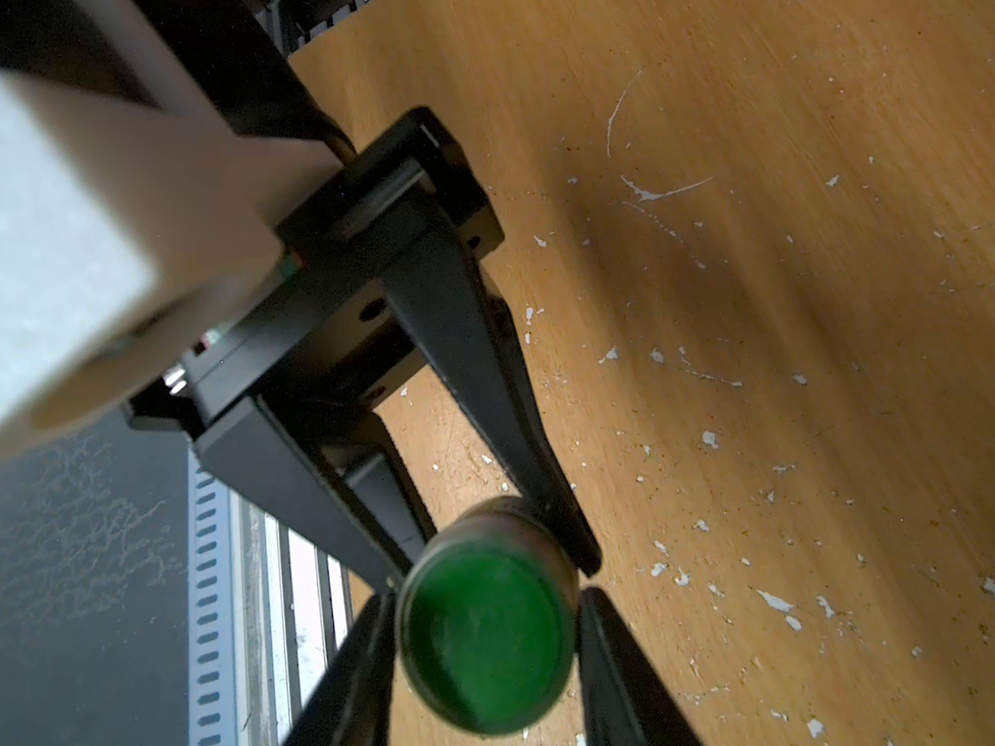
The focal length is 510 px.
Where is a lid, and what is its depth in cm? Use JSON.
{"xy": [485, 641], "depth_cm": 8.7}
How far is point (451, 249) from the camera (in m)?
0.113
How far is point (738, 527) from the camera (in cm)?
25.2
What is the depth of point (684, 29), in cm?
35.0
